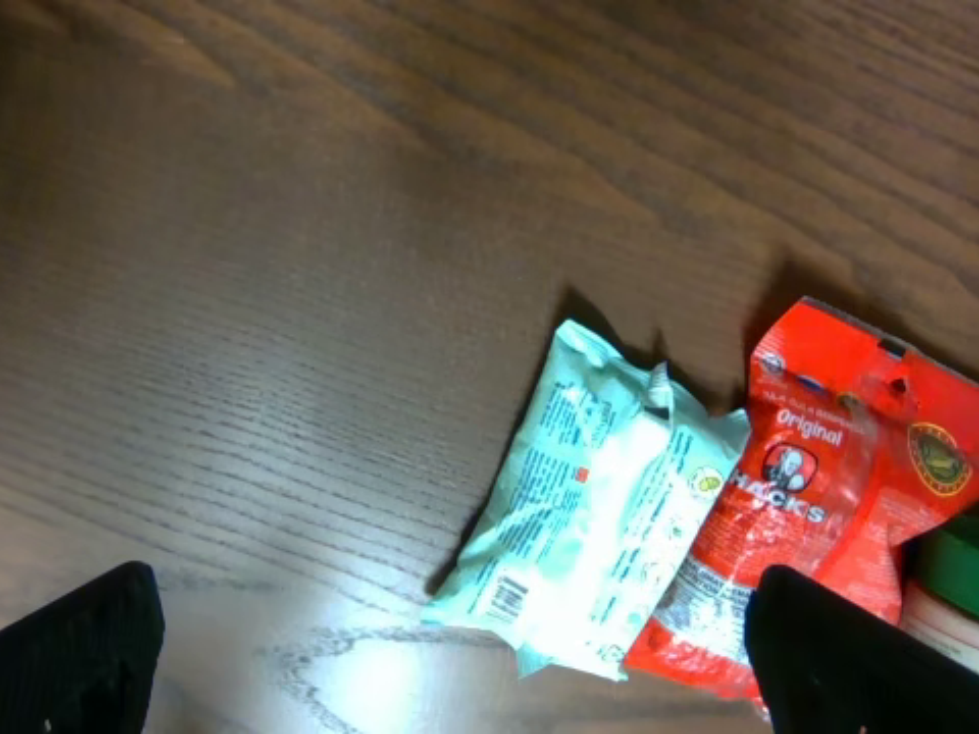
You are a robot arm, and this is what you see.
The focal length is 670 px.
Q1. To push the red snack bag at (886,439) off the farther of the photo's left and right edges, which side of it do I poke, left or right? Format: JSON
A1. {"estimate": "right"}

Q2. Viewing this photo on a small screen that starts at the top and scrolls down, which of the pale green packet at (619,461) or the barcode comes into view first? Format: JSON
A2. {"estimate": "the pale green packet"}

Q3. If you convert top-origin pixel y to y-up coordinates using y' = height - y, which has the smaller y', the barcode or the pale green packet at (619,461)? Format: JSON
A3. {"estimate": "the barcode"}

